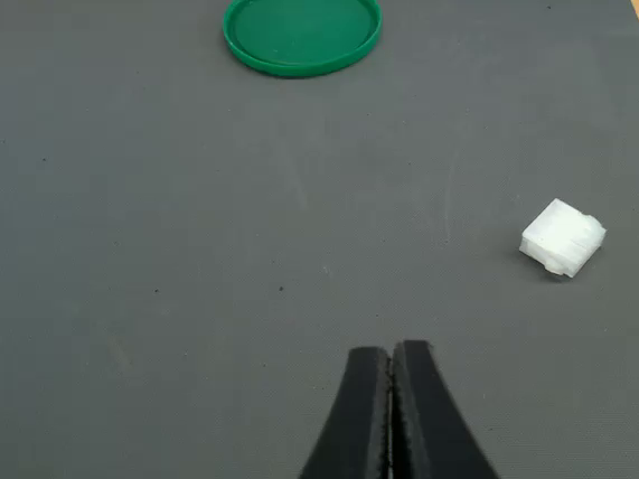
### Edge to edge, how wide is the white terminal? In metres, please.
0.027

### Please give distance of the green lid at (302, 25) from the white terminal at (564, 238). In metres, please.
0.199

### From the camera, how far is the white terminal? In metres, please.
0.274

